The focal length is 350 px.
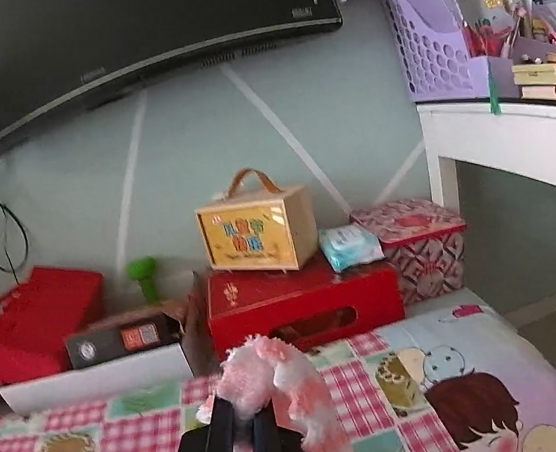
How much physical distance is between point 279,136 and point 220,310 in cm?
40.0

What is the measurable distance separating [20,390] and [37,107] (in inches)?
20.80

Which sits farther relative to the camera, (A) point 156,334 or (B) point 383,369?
(A) point 156,334

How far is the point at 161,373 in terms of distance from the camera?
1.632 ft

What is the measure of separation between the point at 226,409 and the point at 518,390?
14.70 inches

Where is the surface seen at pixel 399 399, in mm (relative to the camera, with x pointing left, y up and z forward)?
(-144, -189, 350)

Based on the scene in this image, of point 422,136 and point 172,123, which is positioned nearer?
point 172,123

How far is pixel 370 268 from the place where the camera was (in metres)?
0.596

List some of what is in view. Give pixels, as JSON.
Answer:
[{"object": "pink-and-white zigzag fluffy cloth", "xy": [265, 372]}]

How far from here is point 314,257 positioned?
692mm

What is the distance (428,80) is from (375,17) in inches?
8.43

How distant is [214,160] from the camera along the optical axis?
29.58 inches

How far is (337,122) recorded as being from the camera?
769 mm

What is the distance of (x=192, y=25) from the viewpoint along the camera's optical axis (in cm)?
53.8

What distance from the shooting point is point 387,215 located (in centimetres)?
74.2

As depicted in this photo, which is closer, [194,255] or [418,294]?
[418,294]

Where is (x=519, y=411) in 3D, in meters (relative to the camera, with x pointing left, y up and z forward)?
(-0.266, -0.173, 0.272)

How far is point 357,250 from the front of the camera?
606mm
